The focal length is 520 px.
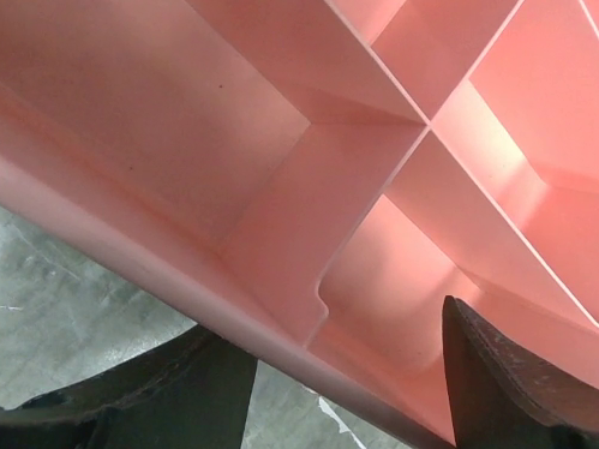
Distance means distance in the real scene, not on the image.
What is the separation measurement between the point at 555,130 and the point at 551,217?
4.0 cm

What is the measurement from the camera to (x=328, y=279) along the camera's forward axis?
0.185 m

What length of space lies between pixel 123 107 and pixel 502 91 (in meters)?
0.131

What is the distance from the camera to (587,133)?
0.175 metres

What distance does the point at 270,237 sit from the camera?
146mm

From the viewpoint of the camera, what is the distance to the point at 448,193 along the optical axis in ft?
0.494

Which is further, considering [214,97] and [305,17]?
[214,97]

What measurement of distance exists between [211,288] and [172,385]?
1.8 cm

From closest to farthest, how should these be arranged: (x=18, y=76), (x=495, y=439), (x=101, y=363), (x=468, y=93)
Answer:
(x=495, y=439) < (x=18, y=76) < (x=101, y=363) < (x=468, y=93)

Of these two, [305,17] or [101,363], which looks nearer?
[305,17]

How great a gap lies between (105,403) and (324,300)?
4.53 inches

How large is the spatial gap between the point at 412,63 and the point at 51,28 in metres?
0.096

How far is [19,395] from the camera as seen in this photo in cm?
16.1

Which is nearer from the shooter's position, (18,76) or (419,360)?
(18,76)

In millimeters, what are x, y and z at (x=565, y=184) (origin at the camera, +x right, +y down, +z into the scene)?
(113, -17, 207)

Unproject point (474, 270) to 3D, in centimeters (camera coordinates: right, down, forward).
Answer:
(6.8, 1.8, 19.2)

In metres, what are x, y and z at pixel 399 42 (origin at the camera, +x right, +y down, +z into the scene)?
(0.032, -0.057, 0.162)

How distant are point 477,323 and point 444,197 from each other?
53 millimetres

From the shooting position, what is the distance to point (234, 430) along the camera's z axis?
0.400 ft

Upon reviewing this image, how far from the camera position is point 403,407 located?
0.399ft

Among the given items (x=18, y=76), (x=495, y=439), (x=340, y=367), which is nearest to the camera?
(x=495, y=439)

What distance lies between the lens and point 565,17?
0.145m

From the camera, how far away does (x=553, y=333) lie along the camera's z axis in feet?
0.572
